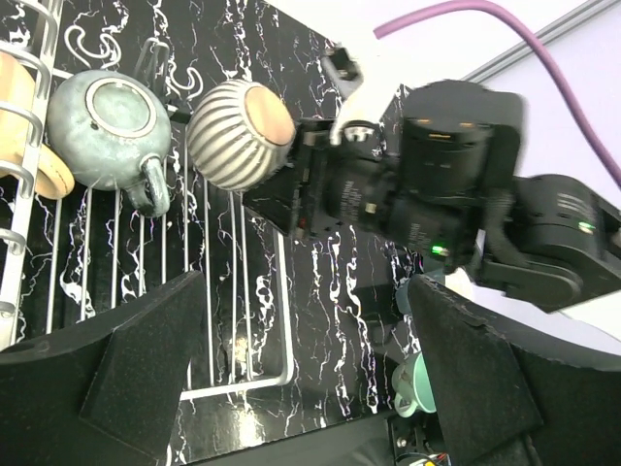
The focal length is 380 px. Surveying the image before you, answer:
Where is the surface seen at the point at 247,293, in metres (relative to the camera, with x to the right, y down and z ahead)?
(-0.082, 0.074, 0.488)

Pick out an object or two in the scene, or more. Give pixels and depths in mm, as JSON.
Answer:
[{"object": "grey-teal cup", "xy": [112, 131], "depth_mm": 301}]

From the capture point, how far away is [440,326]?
4.65 inches

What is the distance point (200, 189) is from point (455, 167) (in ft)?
1.151

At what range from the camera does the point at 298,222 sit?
32.1 cm

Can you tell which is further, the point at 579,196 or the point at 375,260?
the point at 375,260

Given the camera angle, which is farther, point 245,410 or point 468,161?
point 245,410

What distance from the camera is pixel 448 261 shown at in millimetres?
265

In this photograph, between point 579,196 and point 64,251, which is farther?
point 64,251

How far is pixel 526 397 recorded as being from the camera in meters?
0.072

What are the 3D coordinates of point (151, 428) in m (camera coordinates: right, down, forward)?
(-0.043, 0.052, 0.101)

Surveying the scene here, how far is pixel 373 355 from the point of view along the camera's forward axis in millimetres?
603

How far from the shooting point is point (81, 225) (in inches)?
15.10

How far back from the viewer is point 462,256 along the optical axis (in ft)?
0.866

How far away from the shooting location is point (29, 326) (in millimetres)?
335

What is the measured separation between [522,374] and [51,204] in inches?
16.80

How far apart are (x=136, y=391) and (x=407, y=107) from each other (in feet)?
0.640
